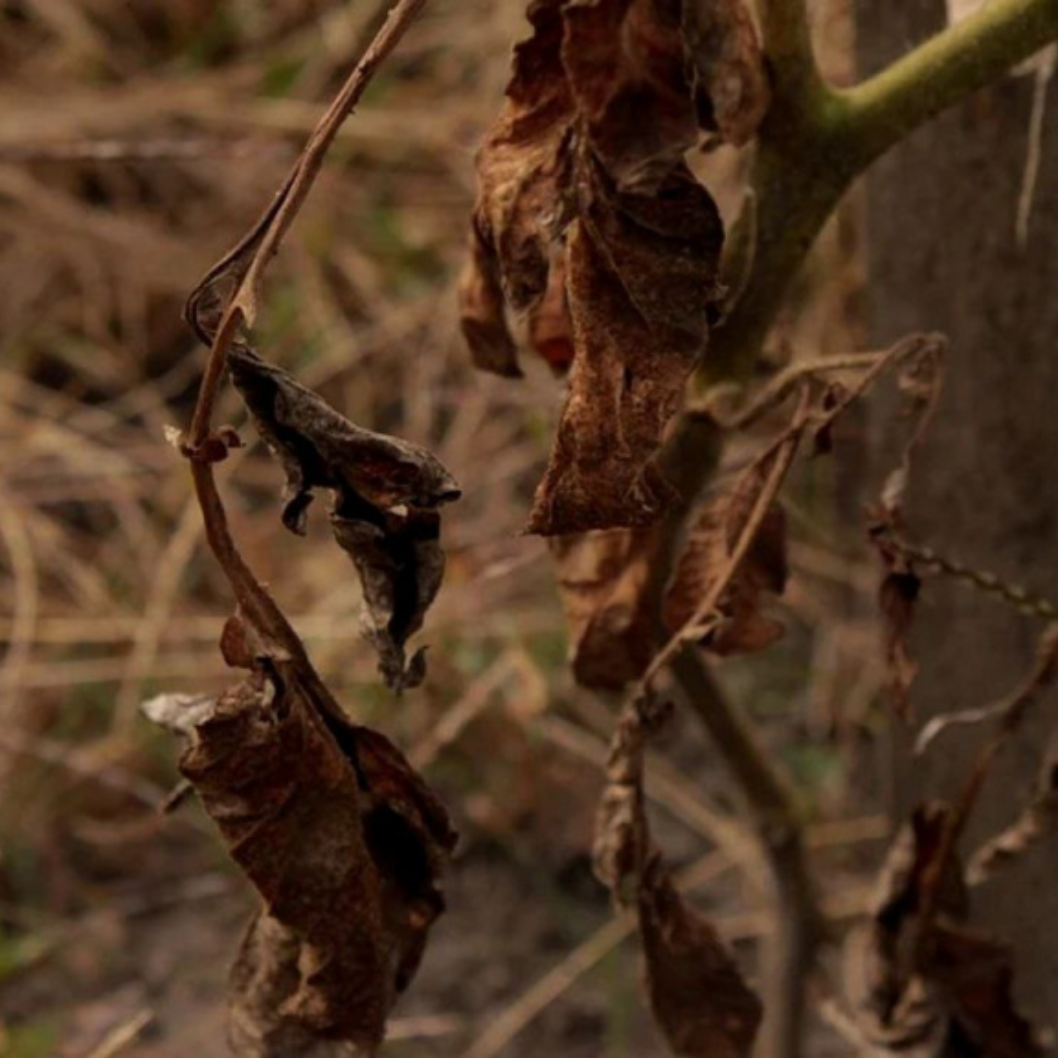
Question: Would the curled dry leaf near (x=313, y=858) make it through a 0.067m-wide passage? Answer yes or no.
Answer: yes

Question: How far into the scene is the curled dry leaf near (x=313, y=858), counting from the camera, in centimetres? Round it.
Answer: That's 56cm.

